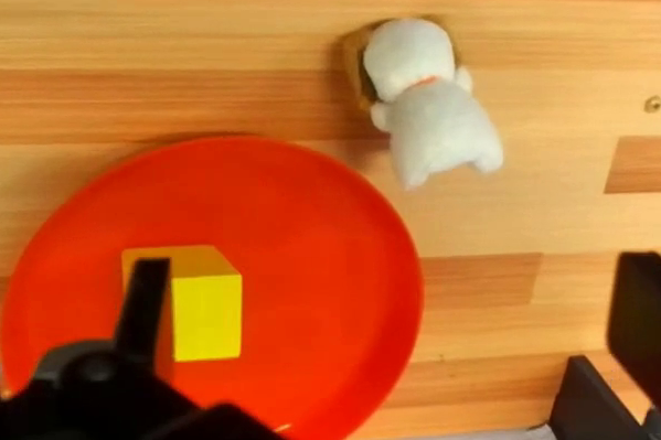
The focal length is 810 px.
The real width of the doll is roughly 5 centimeters.
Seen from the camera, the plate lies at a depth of 37 centimeters.
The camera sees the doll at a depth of 32 centimeters.
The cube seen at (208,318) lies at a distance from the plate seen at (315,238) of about 6 centimeters.
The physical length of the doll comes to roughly 7 centimeters.
